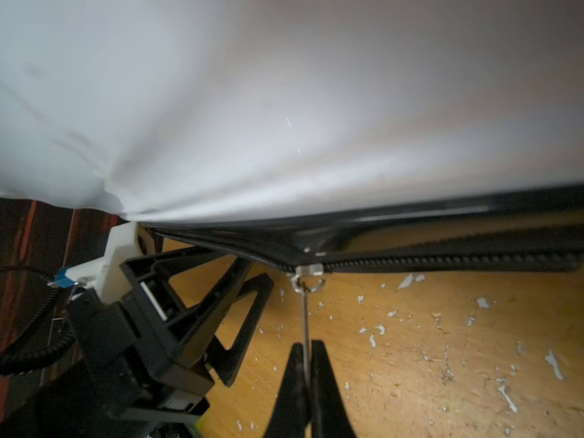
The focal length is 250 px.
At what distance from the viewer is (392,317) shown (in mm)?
181

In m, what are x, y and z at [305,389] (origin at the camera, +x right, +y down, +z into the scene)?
(0.004, 0.047, 0.073)

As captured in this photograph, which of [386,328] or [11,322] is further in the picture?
[11,322]

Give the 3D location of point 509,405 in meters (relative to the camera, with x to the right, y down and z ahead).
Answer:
(0.119, 0.095, 0.133)

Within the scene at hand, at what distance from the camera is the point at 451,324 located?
0.510ft

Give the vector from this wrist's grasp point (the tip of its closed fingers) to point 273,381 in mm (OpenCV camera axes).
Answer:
(-21, 107, 161)

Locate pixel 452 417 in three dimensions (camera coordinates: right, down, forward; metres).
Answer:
(0.098, 0.114, 0.149)

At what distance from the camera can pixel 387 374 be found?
17.9 cm

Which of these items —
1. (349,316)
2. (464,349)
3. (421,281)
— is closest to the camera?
(464,349)

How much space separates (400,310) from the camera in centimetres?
17.8

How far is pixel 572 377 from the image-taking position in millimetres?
118

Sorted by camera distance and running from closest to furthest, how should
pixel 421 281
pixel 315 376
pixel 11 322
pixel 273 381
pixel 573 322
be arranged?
1. pixel 315 376
2. pixel 573 322
3. pixel 421 281
4. pixel 273 381
5. pixel 11 322

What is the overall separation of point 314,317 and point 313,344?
0.506 ft

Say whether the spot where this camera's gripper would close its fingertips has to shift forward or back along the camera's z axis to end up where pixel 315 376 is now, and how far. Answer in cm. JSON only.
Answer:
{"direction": "back", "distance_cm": 2.5}

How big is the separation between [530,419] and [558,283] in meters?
0.068

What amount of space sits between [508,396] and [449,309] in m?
0.047

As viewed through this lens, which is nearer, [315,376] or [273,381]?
[315,376]

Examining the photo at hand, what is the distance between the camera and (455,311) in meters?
0.155

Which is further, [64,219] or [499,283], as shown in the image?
[64,219]

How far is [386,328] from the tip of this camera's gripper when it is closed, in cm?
11.5

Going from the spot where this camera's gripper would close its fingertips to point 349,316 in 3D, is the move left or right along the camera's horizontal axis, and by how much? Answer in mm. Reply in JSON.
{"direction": "right", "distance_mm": 46}

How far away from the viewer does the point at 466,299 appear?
15.2 cm

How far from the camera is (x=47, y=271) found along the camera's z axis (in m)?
0.484

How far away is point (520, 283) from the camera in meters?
0.136

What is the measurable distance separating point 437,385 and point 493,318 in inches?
2.11

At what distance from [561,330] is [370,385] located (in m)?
0.119

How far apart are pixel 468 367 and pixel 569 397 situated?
0.041 meters
